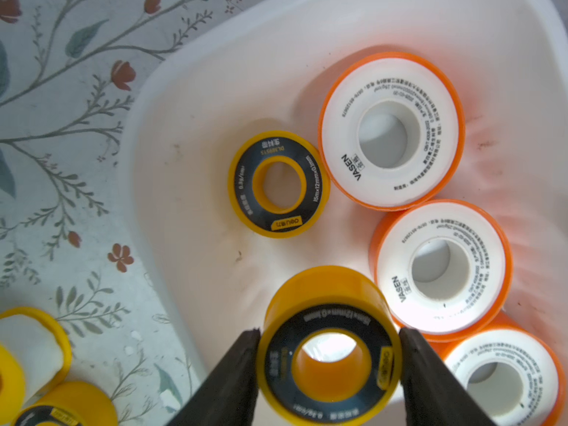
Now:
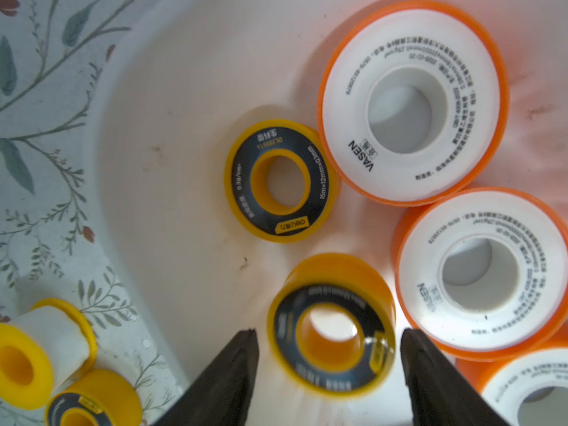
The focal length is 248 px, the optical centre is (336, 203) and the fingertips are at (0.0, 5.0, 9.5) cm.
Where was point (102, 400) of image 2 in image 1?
[78, 412]
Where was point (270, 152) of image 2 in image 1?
[272, 158]
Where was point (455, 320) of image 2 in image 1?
[421, 307]
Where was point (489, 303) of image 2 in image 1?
[447, 293]
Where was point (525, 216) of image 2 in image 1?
[475, 224]
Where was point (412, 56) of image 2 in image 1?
[395, 92]
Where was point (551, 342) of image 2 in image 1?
[491, 325]
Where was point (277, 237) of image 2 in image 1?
[272, 233]
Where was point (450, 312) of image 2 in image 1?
[417, 300]
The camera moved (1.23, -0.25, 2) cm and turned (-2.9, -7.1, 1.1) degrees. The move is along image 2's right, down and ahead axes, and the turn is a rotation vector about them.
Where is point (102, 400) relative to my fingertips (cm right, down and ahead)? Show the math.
In image 1: (78, 412)
Lens distortion: small
Corrected for the turn = (78, 412) rotated by (2.9, 7.1, -1.1) degrees = (146, 375)
Parallax in x = 146 - 102 = 44 px
Pixels from centre = 146 - 336 = -190 px
Depth = (focal length · move right - pixels from centre · move ahead) / parallax = (248 · 1.23 - (-190) · 2) / 44 = (305.04 - (-380)) / 44 = 685.04 / 44 = 15.6 cm
Right of the camera ≈ -14.8 cm
Down from the camera ≈ 11.7 cm
From the fingertips = (right, down, depth) - fingertips = (-14.8, 11.7, 15.6) - (0.0, 5.0, 9.5) = (-14.8, 6.7, 6.1) cm
If I closed now, would that point be between the fingertips? no
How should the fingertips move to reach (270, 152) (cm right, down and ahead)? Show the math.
In image 1: (272, 158)
Lens distortion: small
Corrected for the turn = (272, 158) rotated by (2.9, 7.1, -1.1) degrees = (302, 147)
Parallax in x = 302 - 270 = 32 px
Pixels from centre = 302 - 336 = -34 px
Depth = (focal length · move right - pixels from centre · move ahead) / parallax = (248 · 1.23 - (-34) · 2) / 32 = (305.04 - (-68)) / 32 = 373.04 / 32 = 11.7 cm
Right of the camera ≈ -3.1 cm
Down from the camera ≈ -2.2 cm
From the fingertips = (right, down, depth) - fingertips = (-3.1, -2.2, 11.7) - (0.0, 5.0, 9.5) = (-3.1, -7.2, 2.2) cm
If I closed now, would that point be between the fingertips? no
